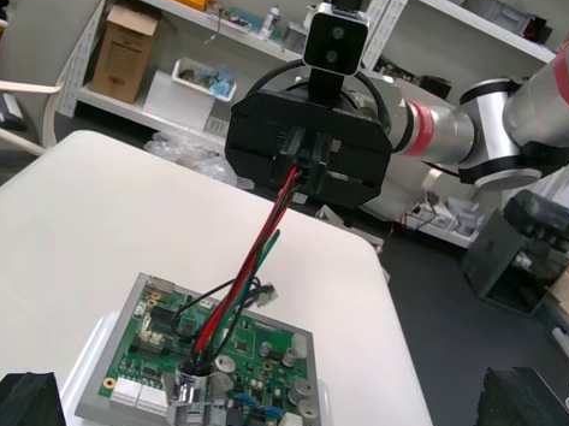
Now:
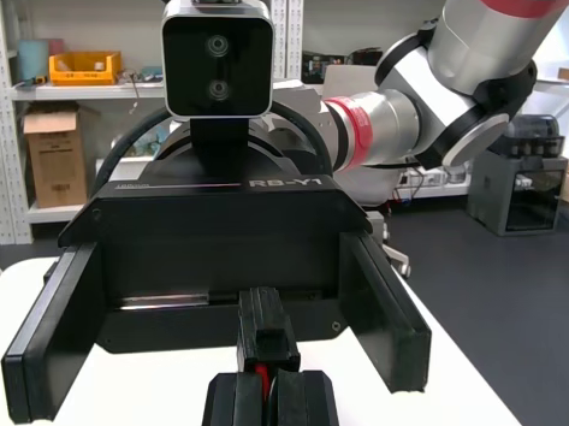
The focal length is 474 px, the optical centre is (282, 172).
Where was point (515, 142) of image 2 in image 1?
[532, 222]
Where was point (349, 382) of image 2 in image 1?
[316, 335]
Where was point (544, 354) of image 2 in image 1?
[470, 411]
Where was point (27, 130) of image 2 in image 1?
[110, 18]
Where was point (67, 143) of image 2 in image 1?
[139, 45]
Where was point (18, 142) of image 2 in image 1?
[97, 25]
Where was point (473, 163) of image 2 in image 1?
[486, 221]
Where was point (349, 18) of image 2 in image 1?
[435, 43]
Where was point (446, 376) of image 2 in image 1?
[392, 366]
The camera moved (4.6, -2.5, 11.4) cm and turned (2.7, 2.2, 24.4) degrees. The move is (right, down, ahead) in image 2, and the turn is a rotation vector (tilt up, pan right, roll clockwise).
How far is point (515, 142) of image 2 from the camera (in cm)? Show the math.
In image 1: (532, 222)
Lens distortion: small
Corrected for the turn = (532, 222) rotated by (-2.7, -2.2, -24.4) degrees = (513, 141)
Parallax in x = 513 − 515 = -2 px, too small to triangulate
Estimated depth ≈ 272.9 cm
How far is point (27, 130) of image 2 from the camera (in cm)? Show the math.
In image 1: (110, 18)
Lens distortion: small
Corrected for the turn = (110, 18) rotated by (-2.7, -2.2, -24.4) degrees = (47, 128)
Parallax in x = 47 − 27 = 20 px
Pixels from centre = 47 − 282 = -235 px
Depth = (focal length × move right − pixels from centre × move ahead) ÷ parallax = (474 × 4.6 − (-235) × 11.4) ÷ 20 = (2180.4 − (-2679)) ÷ 20 = 4859.4 ÷ 20 = 243.0 cm
